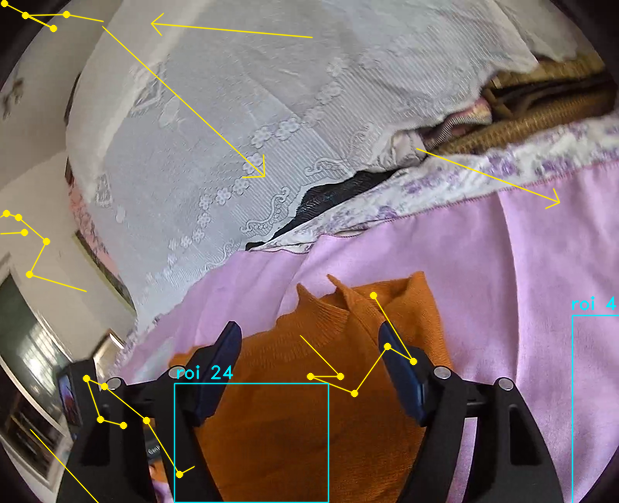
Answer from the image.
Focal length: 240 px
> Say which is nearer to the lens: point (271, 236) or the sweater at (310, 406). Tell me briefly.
The sweater at (310, 406), it seems.
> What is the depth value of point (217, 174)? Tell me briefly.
Roughly 0.506 m from the viewpoint.
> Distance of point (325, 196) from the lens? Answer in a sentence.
Point (325, 196) sits about 0.495 m away.
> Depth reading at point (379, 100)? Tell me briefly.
0.323 m.
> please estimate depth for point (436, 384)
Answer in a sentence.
It's roughly 0.068 m from the lens.
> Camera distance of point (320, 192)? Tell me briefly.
Looks like 0.492 m.
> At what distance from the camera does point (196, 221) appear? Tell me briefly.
About 0.598 m from the camera.
